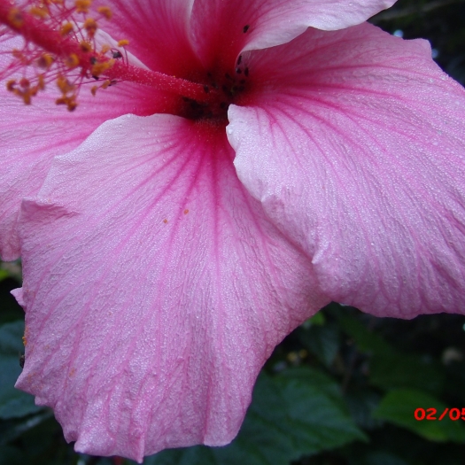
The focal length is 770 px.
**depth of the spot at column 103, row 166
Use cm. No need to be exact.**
15

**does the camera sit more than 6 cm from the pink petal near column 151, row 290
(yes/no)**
yes

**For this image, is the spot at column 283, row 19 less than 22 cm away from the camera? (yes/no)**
yes

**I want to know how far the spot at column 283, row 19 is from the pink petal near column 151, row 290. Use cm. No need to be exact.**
6

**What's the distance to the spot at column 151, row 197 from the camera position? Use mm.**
150

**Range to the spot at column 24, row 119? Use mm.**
159

